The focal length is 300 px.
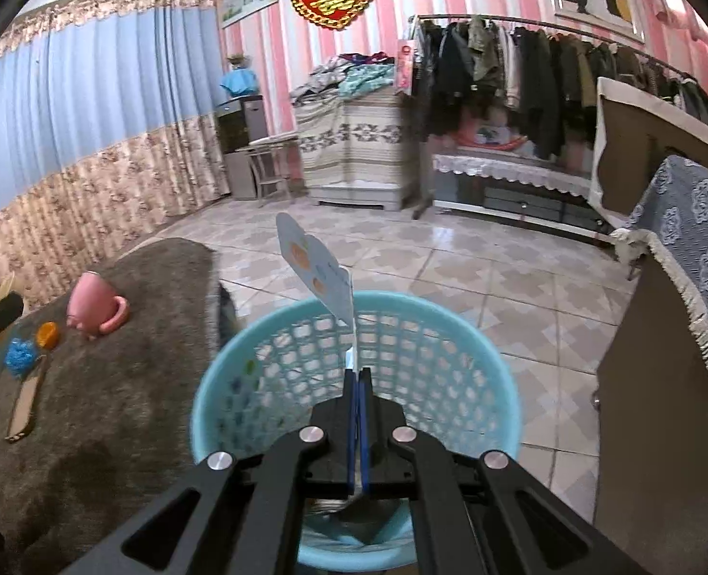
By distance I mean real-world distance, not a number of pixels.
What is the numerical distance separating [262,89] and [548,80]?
7.934 feet

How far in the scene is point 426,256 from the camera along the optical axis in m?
1.39

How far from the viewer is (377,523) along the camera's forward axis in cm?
25.7

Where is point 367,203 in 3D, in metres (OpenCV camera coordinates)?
(0.093, -0.577, 1.966)

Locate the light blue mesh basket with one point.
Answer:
(239,377)

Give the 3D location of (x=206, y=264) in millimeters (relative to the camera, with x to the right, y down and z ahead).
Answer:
(-255, -42, 466)

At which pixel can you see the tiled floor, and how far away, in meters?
[474,281], 1.176 meters

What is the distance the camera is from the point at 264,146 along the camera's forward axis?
89.66 inches

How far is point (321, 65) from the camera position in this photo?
5.331 ft

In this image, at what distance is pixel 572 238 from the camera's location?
57.26 inches

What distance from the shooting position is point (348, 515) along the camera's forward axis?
25.7 cm

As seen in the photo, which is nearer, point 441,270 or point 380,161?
point 441,270

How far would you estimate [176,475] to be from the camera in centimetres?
14.3

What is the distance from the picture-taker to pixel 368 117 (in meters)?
1.62

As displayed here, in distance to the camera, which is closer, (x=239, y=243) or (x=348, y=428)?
(x=348, y=428)

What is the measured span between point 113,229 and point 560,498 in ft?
10.25

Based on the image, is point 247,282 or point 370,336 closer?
point 370,336

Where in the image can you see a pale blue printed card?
[315,273]

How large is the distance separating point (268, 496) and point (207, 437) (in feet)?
0.53

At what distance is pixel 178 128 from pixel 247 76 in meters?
0.81
